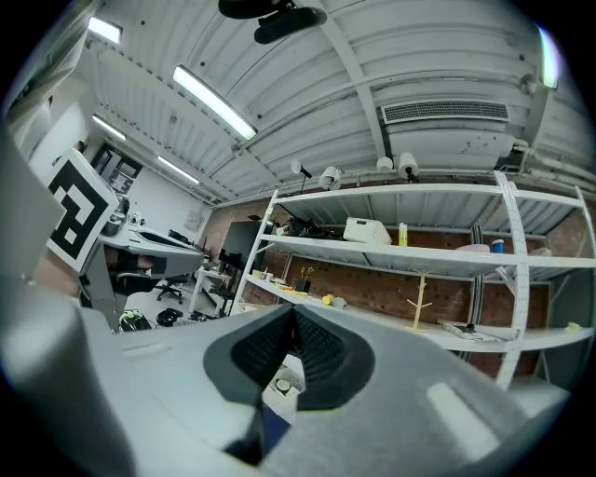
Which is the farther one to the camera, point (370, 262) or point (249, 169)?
point (249, 169)

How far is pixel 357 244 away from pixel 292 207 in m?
0.911

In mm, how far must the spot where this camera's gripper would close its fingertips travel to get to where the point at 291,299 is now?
889

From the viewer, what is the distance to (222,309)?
1902mm

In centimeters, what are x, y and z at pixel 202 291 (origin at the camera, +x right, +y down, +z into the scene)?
(-227.0, 135.8, 296.3)

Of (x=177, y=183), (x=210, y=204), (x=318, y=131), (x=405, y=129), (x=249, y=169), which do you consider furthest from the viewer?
(x=210, y=204)

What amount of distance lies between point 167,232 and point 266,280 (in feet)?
15.519

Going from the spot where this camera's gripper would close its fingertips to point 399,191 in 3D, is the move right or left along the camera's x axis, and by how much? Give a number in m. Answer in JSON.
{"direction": "right", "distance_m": 0.669}

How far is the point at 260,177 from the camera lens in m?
2.569

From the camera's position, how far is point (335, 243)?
2.903 feet

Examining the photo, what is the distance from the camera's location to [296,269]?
175.4cm

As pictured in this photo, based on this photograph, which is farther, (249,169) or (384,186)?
(249,169)

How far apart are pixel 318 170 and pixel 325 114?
0.975 meters

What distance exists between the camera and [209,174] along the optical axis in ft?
10.400

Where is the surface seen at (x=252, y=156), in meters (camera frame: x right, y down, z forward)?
(-0.741, -1.387, 2.230)

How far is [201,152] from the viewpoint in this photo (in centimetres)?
238.1

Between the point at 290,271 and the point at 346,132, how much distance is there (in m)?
1.883

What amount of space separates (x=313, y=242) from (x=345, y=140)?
4.775ft

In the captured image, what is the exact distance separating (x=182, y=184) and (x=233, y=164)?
2600mm

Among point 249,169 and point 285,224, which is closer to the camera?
point 285,224

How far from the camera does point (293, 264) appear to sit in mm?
1816

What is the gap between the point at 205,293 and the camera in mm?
2864

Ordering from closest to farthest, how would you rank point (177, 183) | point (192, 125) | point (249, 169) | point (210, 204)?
point (192, 125), point (249, 169), point (177, 183), point (210, 204)

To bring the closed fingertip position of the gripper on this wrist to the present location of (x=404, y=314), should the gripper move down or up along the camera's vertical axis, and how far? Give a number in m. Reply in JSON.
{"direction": "down", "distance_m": 0.623}

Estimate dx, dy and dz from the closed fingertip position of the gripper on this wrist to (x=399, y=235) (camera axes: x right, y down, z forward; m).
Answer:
(0.731, -0.057, 0.734)

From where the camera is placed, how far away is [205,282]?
303.5 cm

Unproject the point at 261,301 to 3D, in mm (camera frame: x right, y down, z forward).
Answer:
(-489, 947, 1896)
